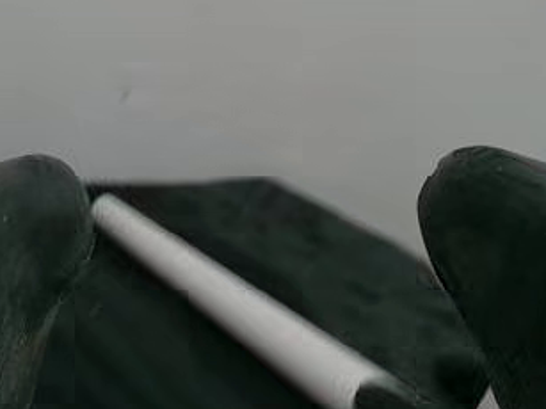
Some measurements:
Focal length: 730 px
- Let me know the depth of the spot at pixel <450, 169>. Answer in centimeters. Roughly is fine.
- 10 centimeters
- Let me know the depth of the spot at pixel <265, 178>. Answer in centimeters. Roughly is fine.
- 82 centimeters
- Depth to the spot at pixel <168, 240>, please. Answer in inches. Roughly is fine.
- 20 inches
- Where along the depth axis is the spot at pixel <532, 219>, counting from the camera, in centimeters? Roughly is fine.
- 8 centimeters
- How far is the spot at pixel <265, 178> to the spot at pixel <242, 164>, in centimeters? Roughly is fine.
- 4 centimeters
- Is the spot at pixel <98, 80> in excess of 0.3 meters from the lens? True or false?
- true
